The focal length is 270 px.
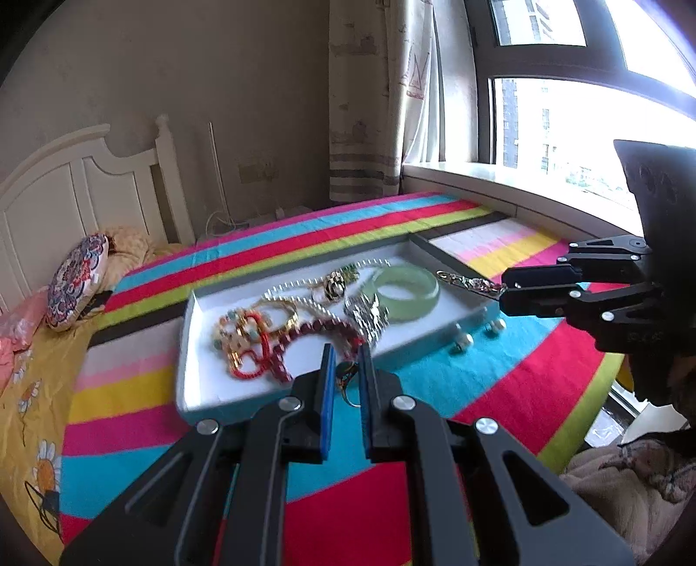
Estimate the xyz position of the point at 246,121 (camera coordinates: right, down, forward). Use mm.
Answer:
(-420, -693, 913)

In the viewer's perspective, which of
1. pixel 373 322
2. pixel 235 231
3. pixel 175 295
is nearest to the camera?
pixel 373 322

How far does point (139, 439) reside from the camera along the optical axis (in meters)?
0.143

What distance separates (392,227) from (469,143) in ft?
2.420

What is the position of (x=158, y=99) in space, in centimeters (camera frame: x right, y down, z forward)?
(-76.6, -75.8, 68.0)

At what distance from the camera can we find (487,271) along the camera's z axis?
0.319 m

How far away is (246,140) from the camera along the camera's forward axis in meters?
0.957

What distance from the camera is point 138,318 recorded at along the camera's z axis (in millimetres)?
288

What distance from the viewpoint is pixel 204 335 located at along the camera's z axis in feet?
0.820

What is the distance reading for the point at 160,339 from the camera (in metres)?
0.252

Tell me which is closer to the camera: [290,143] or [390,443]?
[390,443]

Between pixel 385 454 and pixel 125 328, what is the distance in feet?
1.229

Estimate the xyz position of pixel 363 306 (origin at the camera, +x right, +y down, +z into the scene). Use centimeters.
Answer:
(1.5, 1.8, 25.2)

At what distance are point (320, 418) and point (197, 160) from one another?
1165 millimetres

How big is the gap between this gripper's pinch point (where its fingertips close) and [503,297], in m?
0.101

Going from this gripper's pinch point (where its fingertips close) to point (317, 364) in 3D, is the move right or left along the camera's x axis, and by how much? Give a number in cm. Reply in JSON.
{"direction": "left", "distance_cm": 2.4}

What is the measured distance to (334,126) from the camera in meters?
0.885

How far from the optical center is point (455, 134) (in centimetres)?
82.8

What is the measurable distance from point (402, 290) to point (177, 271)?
373 mm

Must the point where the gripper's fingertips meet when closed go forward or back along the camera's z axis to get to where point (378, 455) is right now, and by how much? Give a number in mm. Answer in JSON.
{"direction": "back", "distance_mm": 62}

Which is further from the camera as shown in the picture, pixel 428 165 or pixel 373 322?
pixel 428 165

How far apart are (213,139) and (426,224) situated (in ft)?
2.996

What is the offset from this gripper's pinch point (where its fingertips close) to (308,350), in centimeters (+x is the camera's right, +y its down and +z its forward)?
(-3.4, 2.1, 9.8)

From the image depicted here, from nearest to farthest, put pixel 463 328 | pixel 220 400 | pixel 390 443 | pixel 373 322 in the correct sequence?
pixel 390 443
pixel 220 400
pixel 463 328
pixel 373 322

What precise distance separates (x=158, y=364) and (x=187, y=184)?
38.73 inches

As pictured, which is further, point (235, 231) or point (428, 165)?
point (235, 231)

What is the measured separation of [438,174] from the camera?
675 mm
